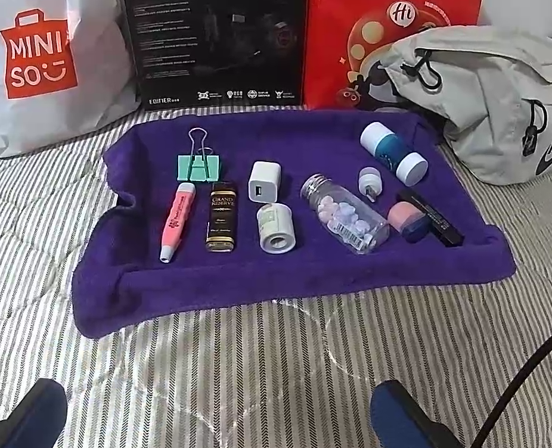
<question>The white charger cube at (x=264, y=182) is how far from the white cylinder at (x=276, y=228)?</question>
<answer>2 inches.</answer>
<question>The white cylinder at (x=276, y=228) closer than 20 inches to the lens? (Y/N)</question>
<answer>Y.</answer>
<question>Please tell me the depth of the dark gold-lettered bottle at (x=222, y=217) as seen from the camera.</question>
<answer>12 inches.</answer>
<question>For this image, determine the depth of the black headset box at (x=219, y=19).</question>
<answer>15 inches.</answer>
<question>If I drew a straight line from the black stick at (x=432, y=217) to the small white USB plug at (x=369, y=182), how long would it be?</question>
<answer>3 inches.</answer>
